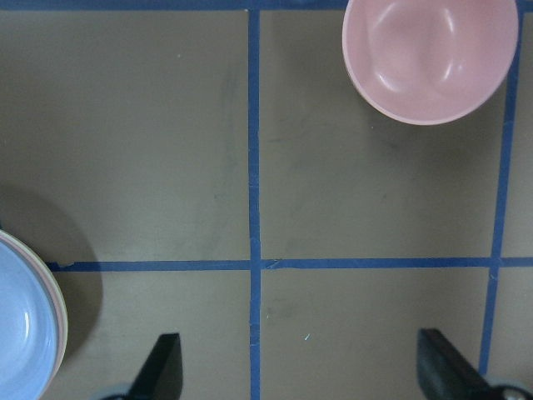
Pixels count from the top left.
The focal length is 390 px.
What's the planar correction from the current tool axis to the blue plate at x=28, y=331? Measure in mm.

247 millimetres left; 94 millimetres down

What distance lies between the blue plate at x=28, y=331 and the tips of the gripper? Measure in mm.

Around 336 millimetres

